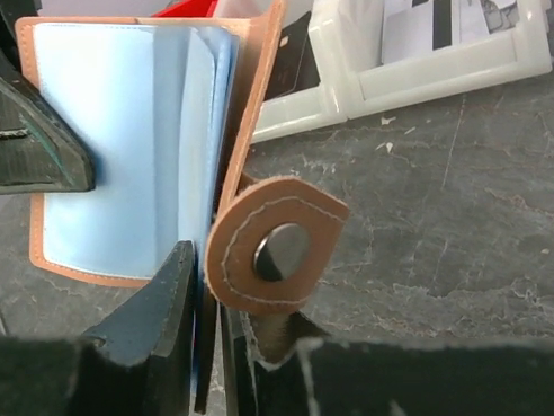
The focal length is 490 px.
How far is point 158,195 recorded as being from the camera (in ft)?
0.563

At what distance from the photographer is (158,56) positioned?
6.12 inches

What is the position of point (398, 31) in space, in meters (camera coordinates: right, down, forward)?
(0.092, -0.137, 0.388)

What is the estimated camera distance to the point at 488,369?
0.117ft

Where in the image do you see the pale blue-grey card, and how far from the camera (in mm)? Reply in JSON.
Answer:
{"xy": [109, 127], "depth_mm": 166}

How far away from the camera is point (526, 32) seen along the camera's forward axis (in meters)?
0.282

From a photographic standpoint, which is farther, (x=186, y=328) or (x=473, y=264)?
(x=473, y=264)

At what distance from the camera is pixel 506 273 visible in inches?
10.45

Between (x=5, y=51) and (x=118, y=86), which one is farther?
(x=5, y=51)

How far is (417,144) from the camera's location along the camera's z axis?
0.338m

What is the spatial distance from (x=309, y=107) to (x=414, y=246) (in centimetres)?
12.4

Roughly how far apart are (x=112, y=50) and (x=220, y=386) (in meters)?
0.231

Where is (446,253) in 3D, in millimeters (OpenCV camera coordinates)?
(93, 25, 288)

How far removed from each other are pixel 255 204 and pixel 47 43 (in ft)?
0.404

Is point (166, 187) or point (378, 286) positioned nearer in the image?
point (166, 187)

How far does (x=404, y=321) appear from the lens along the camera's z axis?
279mm

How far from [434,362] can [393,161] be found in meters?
0.316

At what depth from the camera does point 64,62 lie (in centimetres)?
16.4
